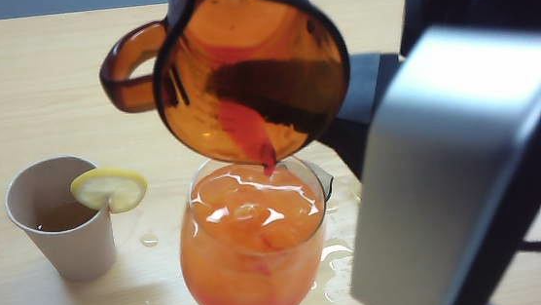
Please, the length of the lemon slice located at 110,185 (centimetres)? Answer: 5.4cm
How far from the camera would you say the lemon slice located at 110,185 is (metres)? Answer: 0.323m
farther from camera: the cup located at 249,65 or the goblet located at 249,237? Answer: The goblet
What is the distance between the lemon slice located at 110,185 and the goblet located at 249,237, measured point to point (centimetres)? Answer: 15.9cm
